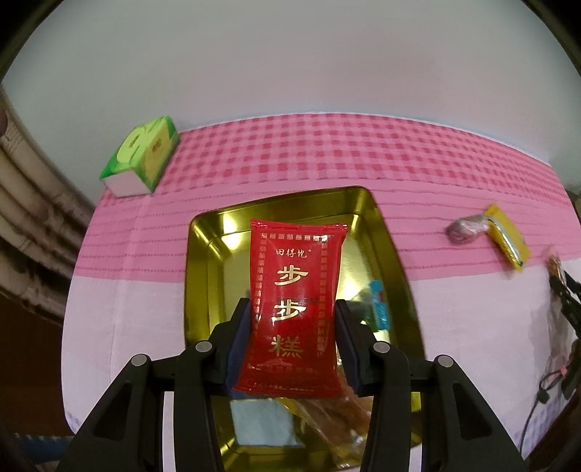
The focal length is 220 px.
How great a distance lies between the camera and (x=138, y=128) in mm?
283

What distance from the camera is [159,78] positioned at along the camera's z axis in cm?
24.9

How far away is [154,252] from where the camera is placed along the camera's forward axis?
0.24 meters

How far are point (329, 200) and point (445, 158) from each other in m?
0.23

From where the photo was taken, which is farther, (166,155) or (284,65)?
(166,155)

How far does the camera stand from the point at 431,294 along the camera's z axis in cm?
18.9

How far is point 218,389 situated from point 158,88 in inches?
17.04

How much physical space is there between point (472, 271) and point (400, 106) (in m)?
0.30

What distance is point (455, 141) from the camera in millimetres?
290

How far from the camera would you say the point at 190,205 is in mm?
266

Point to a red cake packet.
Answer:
[292,309]

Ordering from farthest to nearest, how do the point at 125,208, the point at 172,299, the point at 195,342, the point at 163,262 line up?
1. the point at 125,208
2. the point at 163,262
3. the point at 172,299
4. the point at 195,342

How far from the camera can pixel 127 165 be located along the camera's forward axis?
0.784 ft

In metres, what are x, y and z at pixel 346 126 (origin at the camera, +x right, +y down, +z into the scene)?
(0.089, -0.190, 0.312)

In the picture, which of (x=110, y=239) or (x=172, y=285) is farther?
(x=110, y=239)

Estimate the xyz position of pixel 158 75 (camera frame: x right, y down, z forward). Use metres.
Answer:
(-0.222, -0.285, 0.243)

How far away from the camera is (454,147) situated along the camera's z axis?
0.926 ft

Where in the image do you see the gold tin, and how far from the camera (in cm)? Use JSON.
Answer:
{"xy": [203, 276], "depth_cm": 19.8}

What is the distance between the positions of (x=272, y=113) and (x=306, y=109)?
58 mm
